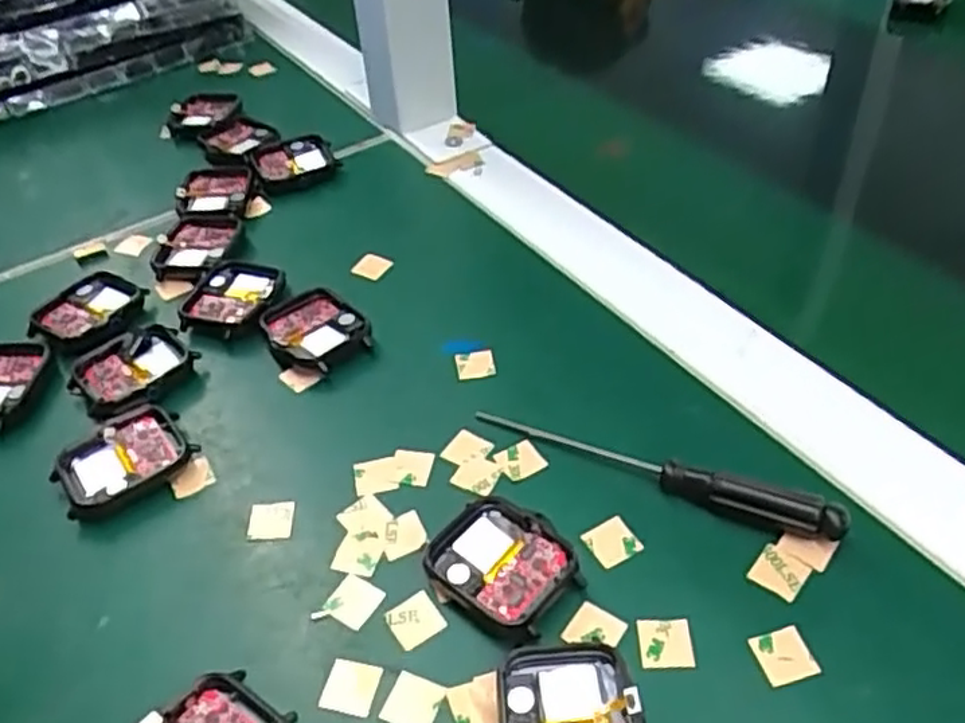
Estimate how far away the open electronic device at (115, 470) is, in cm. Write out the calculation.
Edge pixels: (69, 518), (198, 444)
Physical size ≈ 5.6 cm
Size in pixels = √((198 − 69)² + (518 − 444)²) = 149 px
Focal length ≈ 820 px
Depth = focal length × physical size ÷ size in pixels = 820 × 5.6 ÷ 149 = 30.8 cm
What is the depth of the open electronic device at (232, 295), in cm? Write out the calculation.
Edge pixels: (180, 328), (284, 272)
Physical size ≈ 5.4 cm
Size in pixels = √((284 − 180)² + (328 − 272)²) = 118 px
Depth = focal length × physical size ÷ size in pixels = 820 × 5.4 ÷ 118 = 37.5 cm
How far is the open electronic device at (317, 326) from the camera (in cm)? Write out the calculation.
Edge pixels: (272, 356), (359, 311)
Physical size ≈ 4.3 cm
Size in pixels = √((359 − 272)² + (356 − 311)²) = 98 px
Depth = focal length × physical size ÷ size in pixels = 820 × 4.3 ÷ 98 = 36.0 cm
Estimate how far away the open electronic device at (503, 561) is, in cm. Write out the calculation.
Edge pixels: (430, 541), (536, 639)
Physical size ≈ 4.7 cm
Size in pixels = √((536 − 430)² + (639 − 541)²) = 144 px
Depth = focal length × physical size ÷ size in pixels = 820 × 4.7 ÷ 144 = 26.8 cm
